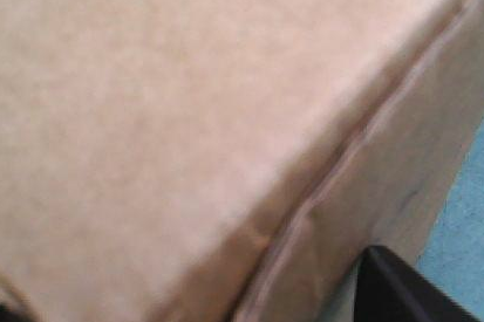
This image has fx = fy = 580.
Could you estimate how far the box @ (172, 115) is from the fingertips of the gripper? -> 0.056 m
